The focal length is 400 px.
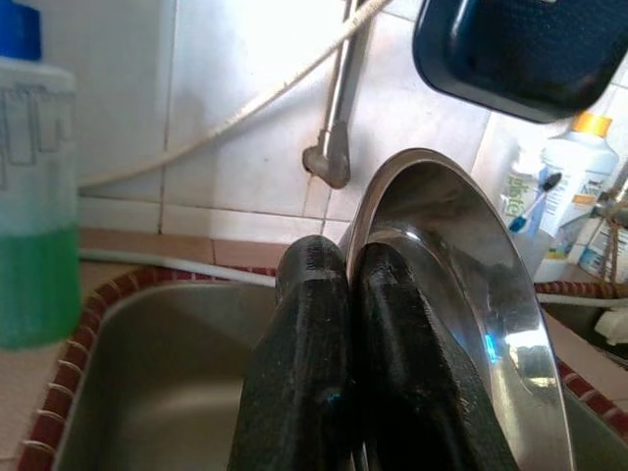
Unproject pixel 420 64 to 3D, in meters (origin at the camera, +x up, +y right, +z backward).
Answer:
(0.191, 0.115, -0.438)

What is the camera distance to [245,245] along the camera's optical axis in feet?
1.493

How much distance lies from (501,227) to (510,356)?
7.3 centimetres

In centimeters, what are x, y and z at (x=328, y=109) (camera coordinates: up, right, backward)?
(13.0, 1.0, -40.7)

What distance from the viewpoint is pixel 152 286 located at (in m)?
0.355

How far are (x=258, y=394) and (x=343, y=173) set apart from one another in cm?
34.5

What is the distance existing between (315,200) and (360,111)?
115mm

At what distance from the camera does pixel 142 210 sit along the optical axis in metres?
0.416

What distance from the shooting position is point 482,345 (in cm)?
21.7

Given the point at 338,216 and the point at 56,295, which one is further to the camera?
the point at 338,216

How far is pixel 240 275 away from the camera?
0.391 m

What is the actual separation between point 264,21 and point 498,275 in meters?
0.322

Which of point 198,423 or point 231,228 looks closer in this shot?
point 198,423

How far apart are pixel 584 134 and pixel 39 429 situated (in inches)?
24.17

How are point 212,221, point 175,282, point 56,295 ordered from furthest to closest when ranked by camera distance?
point 212,221 → point 175,282 → point 56,295

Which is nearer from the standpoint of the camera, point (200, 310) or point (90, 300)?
point (90, 300)

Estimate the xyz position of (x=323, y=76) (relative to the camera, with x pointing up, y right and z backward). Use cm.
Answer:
(16.7, 0.5, -41.2)

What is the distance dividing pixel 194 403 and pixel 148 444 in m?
0.056

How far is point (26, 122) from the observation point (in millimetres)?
201

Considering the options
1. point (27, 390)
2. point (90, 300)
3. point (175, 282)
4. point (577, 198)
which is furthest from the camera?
point (577, 198)

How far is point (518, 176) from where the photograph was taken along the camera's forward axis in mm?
434

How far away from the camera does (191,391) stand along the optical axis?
0.406 metres

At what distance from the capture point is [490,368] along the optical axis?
213mm
